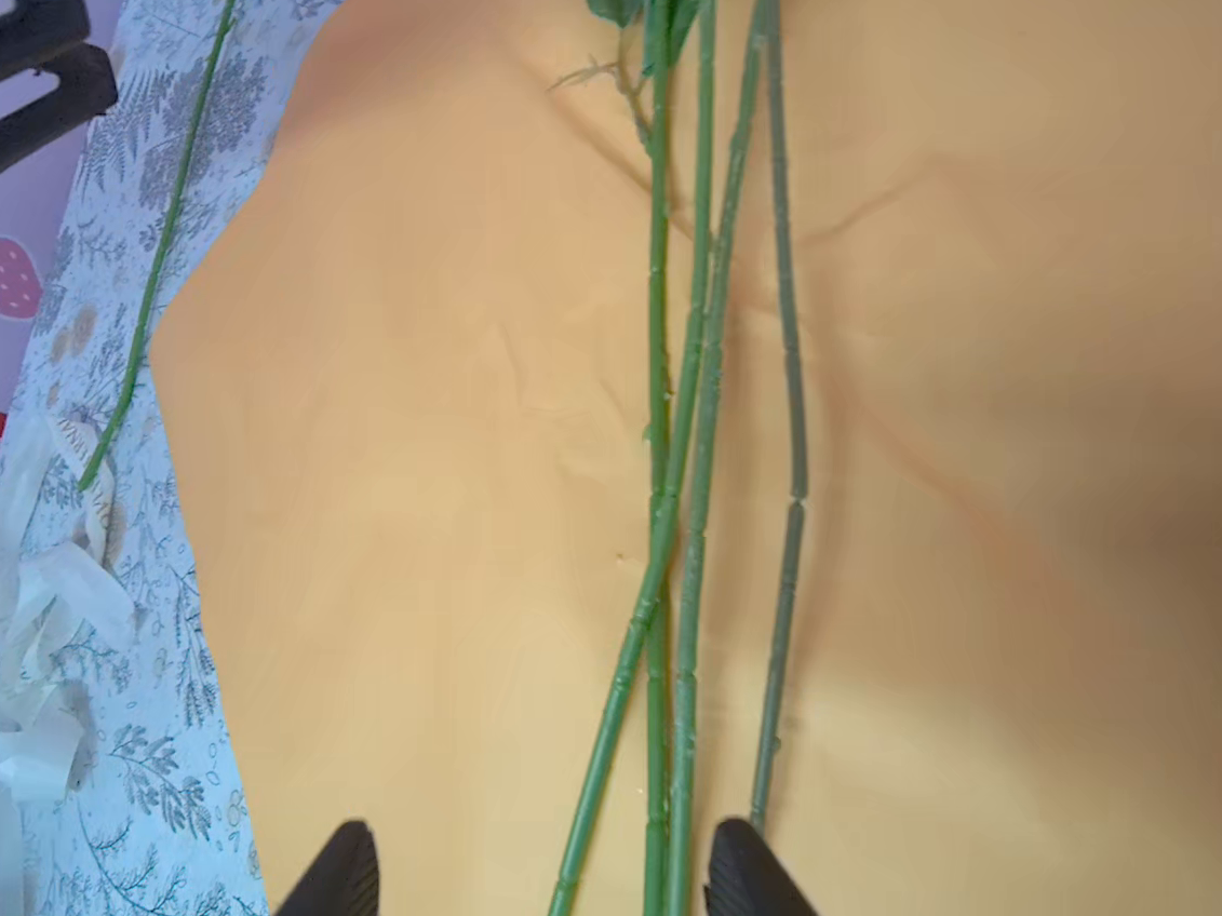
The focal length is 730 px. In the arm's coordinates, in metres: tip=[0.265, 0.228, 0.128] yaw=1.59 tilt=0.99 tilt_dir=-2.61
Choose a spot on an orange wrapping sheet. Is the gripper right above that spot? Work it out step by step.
Orange wrapping sheet: pixel (1185, 789)
Spot straight below the gripper: (808, 799)
Gap right in the image ~ 0.073 m
Gap up in the image ~ 0.004 m
Image right, in the arm's axes = (cos(yaw), sin(yaw)) = (cos(1.59), sin(1.59)) = (-0.019, 1.000)
Image up, in the arm's axes = (-sin(yaw), cos(yaw)) = (-1.000, -0.019)
Move = gap right * image right + gap up * image up = 0.073 * (-0.019, 1.000) + 0.004 * (-1.000, -0.019) = (-0.005, 0.073) m
New position = tip + move = (0.265, 0.228) + (-0.005, 0.073) = (0.260, 0.301) m
Distance to move = sqrt((-0.005)**2 + 0.073**2) = 0.073 m
Lined up (within 0.02 m)? 0.073 >= 0.02, so no
